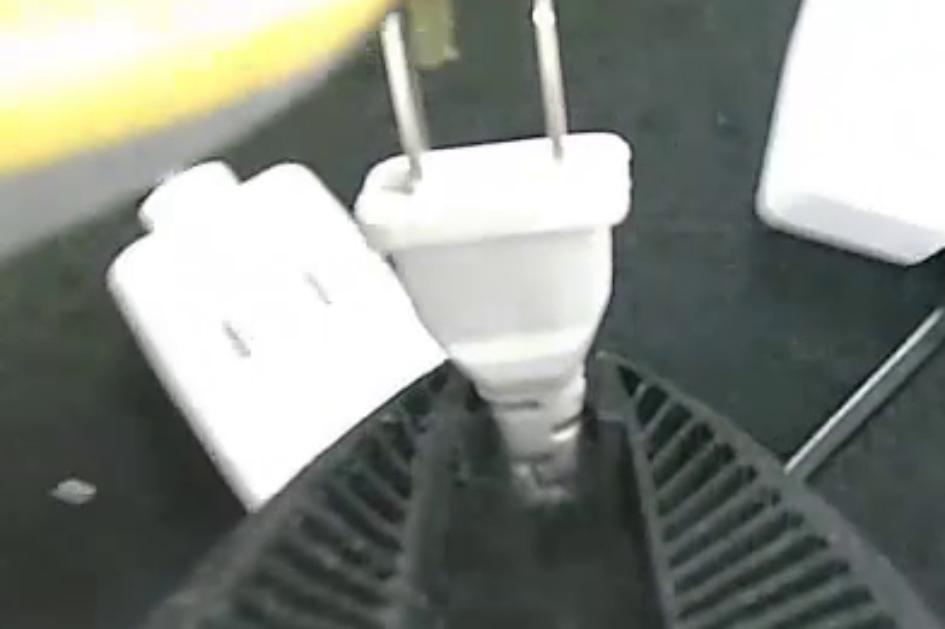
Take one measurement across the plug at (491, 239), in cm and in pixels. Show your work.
Real size ~ 2.5 cm
Edges: (361, 220), (611, 258)
Apparent size = sqrt((611 - 361)**2 + (258 - 220)**2) = 253 px
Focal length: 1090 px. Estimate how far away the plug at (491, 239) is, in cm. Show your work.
Depth = focal length * real size / apparent size = 1090 * 2.5 / 253 = 10.8 cm
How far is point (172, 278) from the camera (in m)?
0.135
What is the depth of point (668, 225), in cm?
17.2
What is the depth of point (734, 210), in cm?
17.5
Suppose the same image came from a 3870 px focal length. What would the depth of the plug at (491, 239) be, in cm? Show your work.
Depth = focal length * real size / apparent size = 3870 * 2.5 / 253 = 38.2 cm
